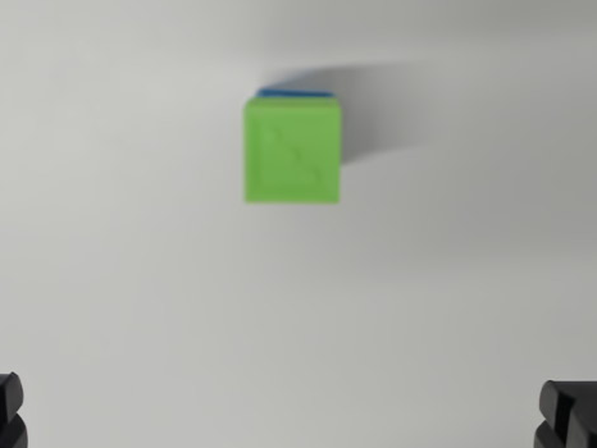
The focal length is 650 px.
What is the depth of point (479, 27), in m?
0.439
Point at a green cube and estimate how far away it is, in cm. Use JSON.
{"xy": [291, 132], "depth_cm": 35.4}
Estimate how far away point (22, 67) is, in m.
0.449
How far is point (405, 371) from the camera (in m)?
0.514
